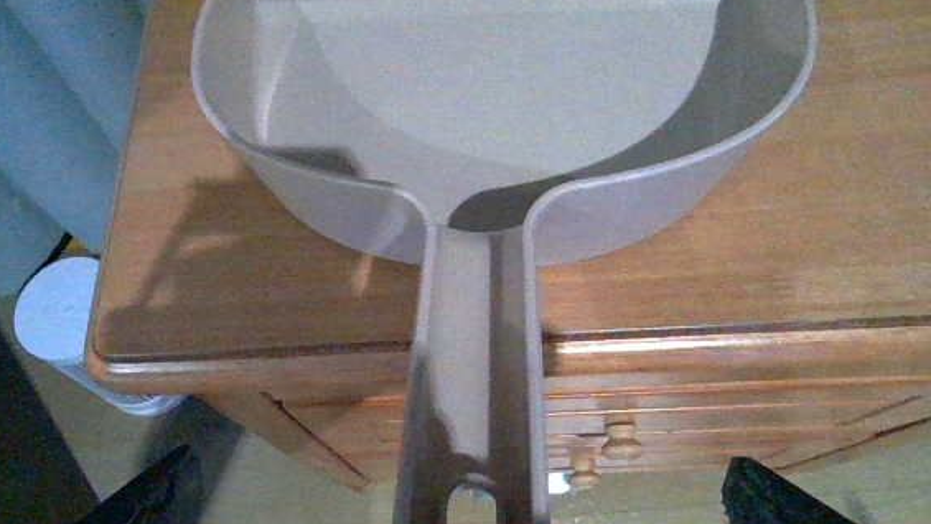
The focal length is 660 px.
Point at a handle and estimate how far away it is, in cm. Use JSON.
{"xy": [475, 427], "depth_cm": 15.8}
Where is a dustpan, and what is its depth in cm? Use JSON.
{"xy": [475, 129], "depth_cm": 27.0}
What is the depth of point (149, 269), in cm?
26.1
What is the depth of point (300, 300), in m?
0.25
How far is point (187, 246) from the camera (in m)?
0.26
